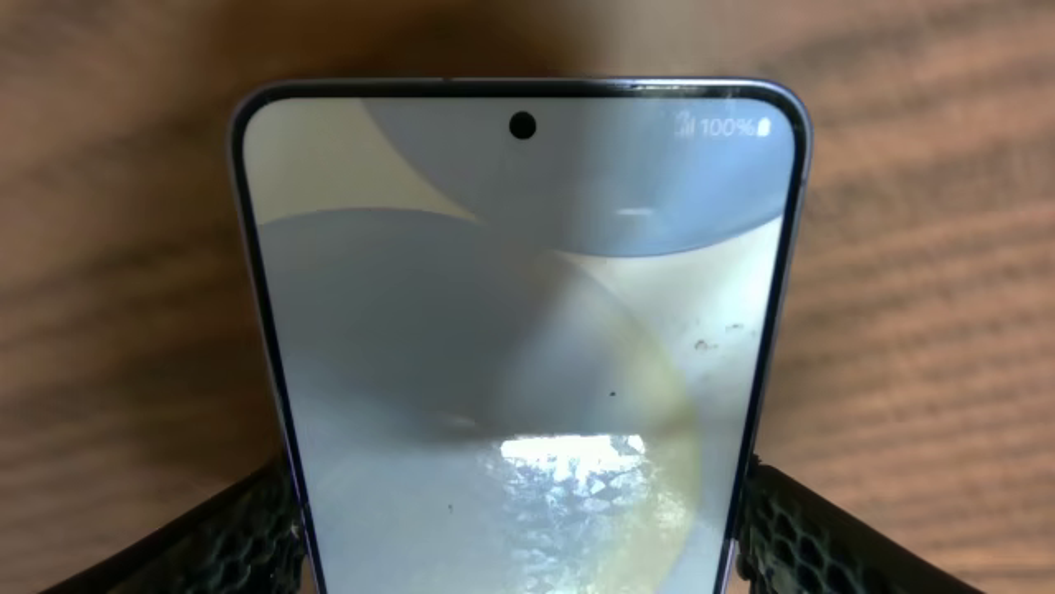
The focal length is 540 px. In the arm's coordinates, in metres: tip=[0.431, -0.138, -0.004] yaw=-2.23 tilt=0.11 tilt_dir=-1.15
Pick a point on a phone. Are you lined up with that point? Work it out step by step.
Phone: pixel (521, 233)
Going straight down, the gripper lands at: (523, 487)
Gap right in the picture: about 0.000 m
Gap up in the picture: about 0.048 m
Picture right, in the arm's axes = (cos(yaw), sin(yaw)) = (cos(-2.23), sin(-2.23)) = (-0.612, -0.790)
Picture up, in the arm's axes = (-sin(yaw), cos(yaw)) = (0.790, -0.612)
Move = gap right * picture right + gap up * picture up = 0.000 * (-0.612, -0.790) + 0.048 * (0.790, -0.612) = (0.038, -0.029) m
Target = tip + move = (0.431, -0.138) + (0.038, -0.029) = (0.469, -0.167) m
Length of the move = sqrt(0.038^2 + (-0.029)^2) = 0.048 m
Lined up (within 0.02 m)? 0.048 >= 0.02, so no
